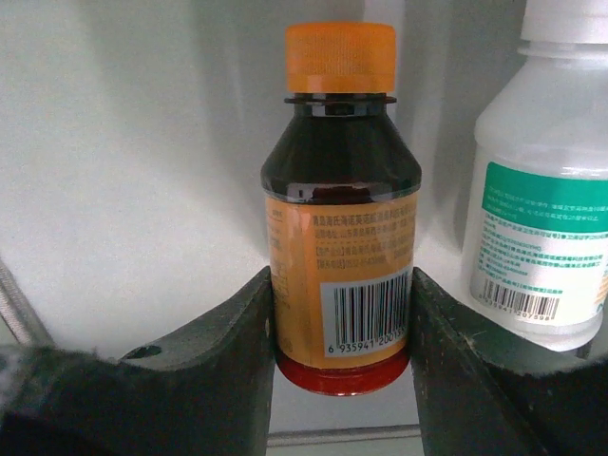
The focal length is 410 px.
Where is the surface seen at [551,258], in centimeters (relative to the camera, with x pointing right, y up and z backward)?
(6.5, -0.8, -10.1)

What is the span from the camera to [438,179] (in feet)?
0.47

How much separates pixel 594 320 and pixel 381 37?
0.10m

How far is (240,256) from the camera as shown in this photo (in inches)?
6.41

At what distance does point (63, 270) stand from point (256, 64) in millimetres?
114

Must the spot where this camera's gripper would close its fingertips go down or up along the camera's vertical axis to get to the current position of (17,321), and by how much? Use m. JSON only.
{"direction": "down", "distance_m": 0.021}

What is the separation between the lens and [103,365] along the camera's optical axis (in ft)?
0.14

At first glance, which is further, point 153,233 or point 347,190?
point 153,233

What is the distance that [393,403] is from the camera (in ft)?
0.63

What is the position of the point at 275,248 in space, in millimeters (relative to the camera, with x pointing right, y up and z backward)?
(-8, -6, -115)

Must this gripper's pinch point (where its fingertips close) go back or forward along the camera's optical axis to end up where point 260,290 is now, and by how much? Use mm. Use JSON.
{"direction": "back", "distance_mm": 30}

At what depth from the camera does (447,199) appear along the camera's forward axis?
0.15m

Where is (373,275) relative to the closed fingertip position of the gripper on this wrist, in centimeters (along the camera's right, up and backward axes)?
(0.4, 0.5, 4.3)

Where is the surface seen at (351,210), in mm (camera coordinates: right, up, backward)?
(12, 4, -100)

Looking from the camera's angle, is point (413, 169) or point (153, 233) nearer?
point (413, 169)

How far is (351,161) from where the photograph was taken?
3.90 inches

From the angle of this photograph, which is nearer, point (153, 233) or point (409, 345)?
point (409, 345)

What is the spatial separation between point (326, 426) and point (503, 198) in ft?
0.50

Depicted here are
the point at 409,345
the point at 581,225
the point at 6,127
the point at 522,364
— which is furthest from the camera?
the point at 6,127

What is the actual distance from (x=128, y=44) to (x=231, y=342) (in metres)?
0.10

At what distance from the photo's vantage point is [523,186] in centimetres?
9.7

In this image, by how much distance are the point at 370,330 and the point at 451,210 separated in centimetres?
6.4

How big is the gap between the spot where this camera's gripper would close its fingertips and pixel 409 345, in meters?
0.04

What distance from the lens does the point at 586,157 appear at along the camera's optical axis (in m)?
0.09

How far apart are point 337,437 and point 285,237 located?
14.1cm

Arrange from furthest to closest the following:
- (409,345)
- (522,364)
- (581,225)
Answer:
(409,345) > (581,225) > (522,364)

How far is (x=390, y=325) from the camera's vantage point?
11.3 centimetres
